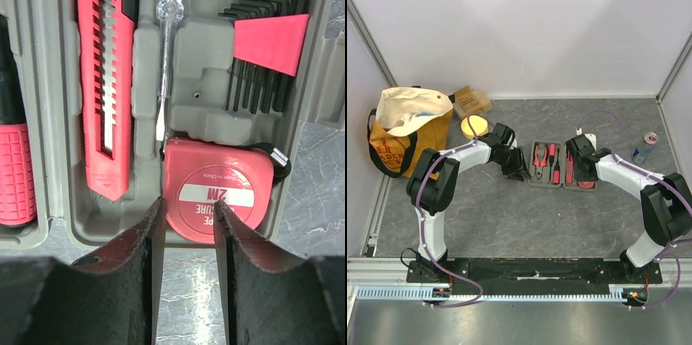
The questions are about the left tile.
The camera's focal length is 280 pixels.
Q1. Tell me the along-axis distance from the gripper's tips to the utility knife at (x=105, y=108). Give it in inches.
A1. 1.3

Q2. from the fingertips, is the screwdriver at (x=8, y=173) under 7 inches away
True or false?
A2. true

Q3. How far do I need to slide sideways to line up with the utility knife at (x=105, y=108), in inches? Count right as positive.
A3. -1.6

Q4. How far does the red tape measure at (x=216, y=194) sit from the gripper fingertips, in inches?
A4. 0.6

